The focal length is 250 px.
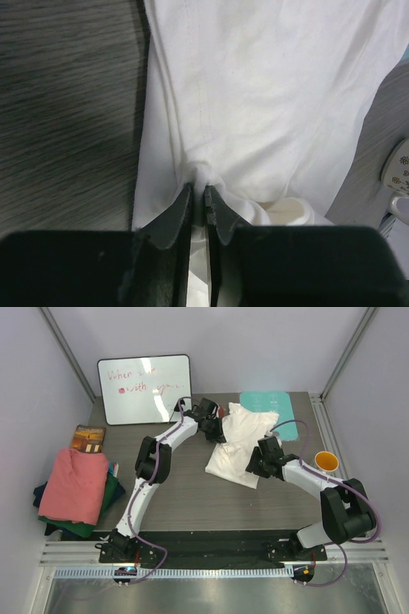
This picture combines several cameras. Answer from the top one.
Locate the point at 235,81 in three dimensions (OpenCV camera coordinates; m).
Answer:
(0.017, -0.041, 0.139)

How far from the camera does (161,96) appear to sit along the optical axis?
118 mm

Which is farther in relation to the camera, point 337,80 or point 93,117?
point 337,80

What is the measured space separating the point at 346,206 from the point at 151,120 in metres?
0.344

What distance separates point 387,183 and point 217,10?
40.1 cm

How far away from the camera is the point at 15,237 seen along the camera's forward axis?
0.033m

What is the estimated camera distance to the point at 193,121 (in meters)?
0.132

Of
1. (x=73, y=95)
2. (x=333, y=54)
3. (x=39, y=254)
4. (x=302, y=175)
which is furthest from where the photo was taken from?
(x=302, y=175)

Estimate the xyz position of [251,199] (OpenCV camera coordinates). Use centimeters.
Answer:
(3.5, 3.3, 18.6)

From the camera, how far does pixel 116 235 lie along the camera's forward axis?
0.033 meters

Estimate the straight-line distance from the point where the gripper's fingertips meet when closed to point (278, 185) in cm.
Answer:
7.4

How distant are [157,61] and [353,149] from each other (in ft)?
0.705

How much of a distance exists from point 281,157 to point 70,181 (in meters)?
0.137

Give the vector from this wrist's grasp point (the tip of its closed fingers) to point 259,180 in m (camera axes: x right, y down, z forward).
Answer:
(0.043, 0.000, 0.031)

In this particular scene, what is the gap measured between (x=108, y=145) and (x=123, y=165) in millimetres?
14

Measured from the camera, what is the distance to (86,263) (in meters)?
0.031

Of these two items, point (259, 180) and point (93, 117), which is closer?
point (93, 117)

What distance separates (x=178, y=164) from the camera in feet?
0.459

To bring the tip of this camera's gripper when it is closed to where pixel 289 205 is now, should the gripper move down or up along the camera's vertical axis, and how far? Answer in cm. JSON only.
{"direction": "down", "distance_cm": 2.2}

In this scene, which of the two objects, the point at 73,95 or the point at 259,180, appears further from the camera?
the point at 259,180

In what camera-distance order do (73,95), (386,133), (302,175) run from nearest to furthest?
(73,95), (302,175), (386,133)

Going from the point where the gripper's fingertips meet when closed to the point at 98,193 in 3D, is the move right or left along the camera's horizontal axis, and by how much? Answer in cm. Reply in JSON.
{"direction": "left", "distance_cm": 5.0}

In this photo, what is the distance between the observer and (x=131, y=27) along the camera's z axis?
10.1 centimetres

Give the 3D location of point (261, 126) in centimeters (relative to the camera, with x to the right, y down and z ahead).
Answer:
(3.7, -1.9, 16.3)

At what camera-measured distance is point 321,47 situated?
6.48 inches

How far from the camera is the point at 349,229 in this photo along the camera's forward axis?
0.034 metres

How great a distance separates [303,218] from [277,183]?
33 millimetres
